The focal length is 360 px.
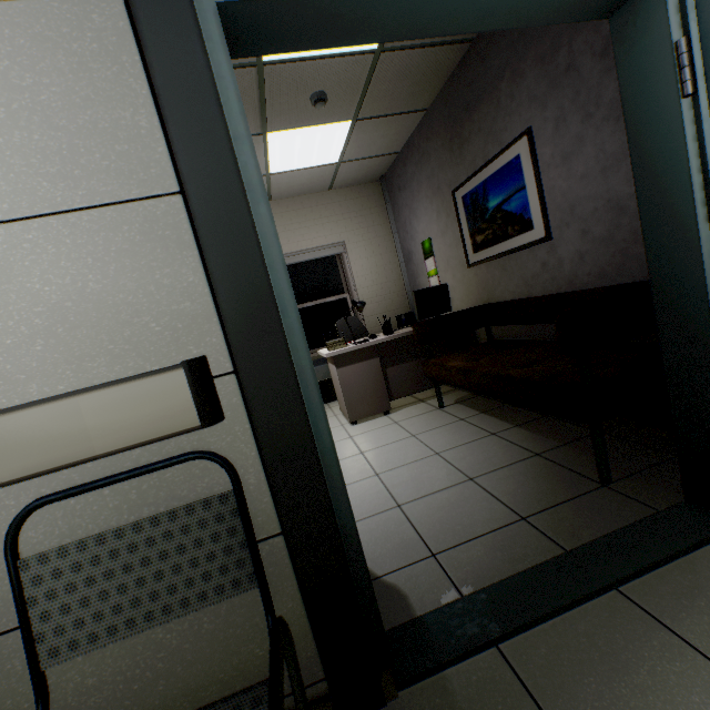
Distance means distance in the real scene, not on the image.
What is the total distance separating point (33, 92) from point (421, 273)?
5.01 metres

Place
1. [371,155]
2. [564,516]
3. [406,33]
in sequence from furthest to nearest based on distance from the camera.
[371,155], [564,516], [406,33]

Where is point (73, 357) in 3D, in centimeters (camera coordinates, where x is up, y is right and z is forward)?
(-1, -71, 90)

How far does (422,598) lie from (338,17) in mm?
2080

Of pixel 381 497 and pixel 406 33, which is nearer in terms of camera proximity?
pixel 406 33

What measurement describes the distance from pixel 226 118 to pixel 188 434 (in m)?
0.85

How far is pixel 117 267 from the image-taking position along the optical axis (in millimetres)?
908

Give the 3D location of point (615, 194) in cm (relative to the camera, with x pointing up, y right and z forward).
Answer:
(105, 170, 232)

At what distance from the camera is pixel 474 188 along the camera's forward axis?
3680mm

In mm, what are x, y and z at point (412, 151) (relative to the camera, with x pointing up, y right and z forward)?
(2719, 763, 4742)

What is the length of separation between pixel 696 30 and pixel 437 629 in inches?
88.4

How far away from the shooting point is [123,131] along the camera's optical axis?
89cm

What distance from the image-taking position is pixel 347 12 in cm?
105

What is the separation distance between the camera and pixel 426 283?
539cm

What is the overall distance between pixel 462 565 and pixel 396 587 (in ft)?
1.01

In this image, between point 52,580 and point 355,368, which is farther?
point 355,368

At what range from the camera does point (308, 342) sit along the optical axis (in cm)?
612

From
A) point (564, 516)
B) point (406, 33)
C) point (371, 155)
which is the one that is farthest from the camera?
point (371, 155)

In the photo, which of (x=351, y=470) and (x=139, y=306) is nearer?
(x=139, y=306)

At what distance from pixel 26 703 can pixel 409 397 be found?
397cm

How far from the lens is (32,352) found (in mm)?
880

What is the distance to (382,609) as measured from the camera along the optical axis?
57.6 inches

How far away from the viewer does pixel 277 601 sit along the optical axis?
1044 mm
